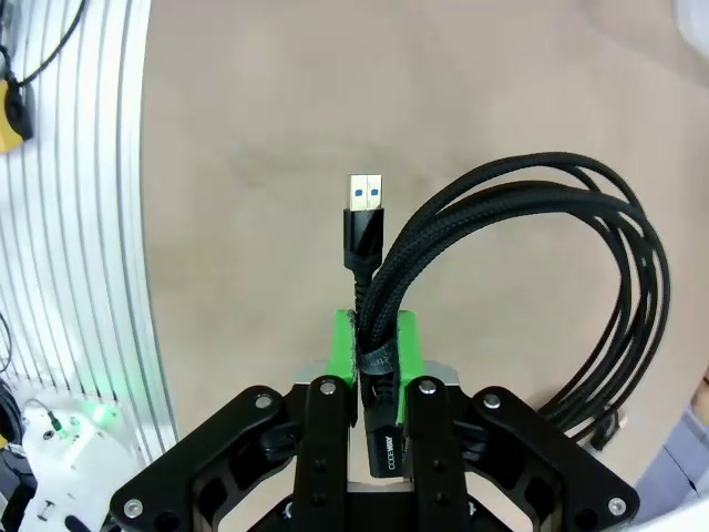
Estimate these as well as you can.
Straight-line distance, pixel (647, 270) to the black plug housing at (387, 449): 0.142 m.
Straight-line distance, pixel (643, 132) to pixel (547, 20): 0.112 m.
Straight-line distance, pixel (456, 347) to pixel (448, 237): 0.184 m.
